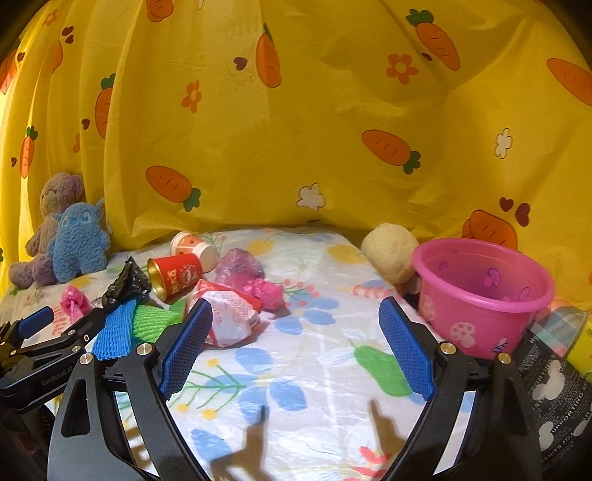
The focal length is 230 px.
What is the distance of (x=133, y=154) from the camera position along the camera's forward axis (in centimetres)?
41.4

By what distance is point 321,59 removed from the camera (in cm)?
43.3

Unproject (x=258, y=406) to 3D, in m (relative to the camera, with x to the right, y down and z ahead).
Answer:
(-0.033, 0.152, 0.171)

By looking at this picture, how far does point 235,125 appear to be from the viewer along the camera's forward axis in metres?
0.41

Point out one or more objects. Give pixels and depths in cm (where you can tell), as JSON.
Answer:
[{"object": "pink bucket", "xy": [481, 296]}, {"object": "wrapper", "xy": [229, 318], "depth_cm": 24.5}, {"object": "black printed bag", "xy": [554, 389]}, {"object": "cream plush ball", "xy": [390, 252], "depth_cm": 44.5}]

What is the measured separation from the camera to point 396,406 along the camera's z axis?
0.513 feet

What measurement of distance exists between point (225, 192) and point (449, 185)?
0.57 m

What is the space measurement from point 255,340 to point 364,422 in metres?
0.16

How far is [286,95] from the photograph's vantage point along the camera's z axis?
0.39 m

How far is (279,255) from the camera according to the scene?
44.2 centimetres

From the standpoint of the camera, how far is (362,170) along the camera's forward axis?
1.758ft

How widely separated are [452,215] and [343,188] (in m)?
0.31

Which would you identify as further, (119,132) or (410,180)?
(410,180)

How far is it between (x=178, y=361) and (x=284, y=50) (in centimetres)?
56.8

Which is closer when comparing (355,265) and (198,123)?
(355,265)

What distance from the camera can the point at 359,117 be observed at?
48.4 centimetres

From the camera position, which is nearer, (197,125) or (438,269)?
(438,269)

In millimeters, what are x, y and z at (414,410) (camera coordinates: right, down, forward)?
(111, 155, 147)
